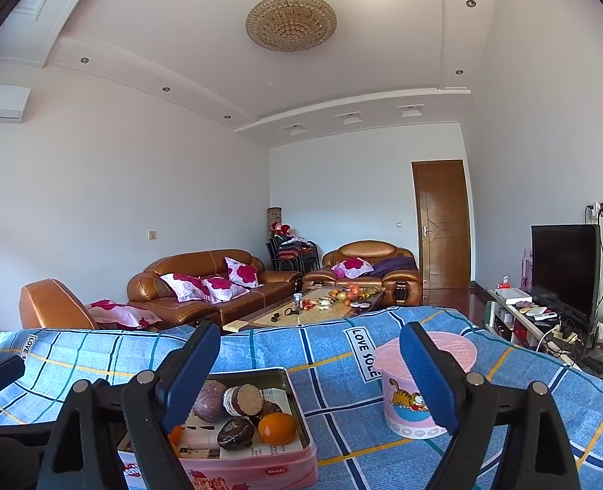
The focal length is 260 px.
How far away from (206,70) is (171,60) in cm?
46.5

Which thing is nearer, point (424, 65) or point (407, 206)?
point (424, 65)

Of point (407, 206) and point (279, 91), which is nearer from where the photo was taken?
point (279, 91)

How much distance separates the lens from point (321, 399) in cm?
27.4

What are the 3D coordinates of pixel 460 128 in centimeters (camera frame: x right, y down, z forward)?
(273.4, -204.4, 349.0)

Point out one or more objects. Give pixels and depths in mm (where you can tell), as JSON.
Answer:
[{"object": "cartoon cat", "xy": [414, 396]}, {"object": "dark wrinkled fruit", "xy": [236, 432], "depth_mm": 184}, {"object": "smaller orange", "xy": [277, 428], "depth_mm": 195}]

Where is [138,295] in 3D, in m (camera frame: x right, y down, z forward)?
(-1.553, 0.462, 2.058)

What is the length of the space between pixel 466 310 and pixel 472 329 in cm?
307.4

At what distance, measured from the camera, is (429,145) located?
3739 millimetres

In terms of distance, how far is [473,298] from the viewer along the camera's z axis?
3032mm

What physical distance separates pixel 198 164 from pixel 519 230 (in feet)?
13.075

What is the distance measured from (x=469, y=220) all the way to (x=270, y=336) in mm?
4259

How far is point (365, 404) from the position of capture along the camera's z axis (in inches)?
10.07

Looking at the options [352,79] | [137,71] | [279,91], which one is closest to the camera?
[137,71]

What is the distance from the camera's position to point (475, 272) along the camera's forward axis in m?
3.486

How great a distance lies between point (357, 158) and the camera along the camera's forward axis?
13.846 feet

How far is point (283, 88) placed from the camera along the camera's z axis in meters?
2.931

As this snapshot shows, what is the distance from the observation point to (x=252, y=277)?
316.7 centimetres
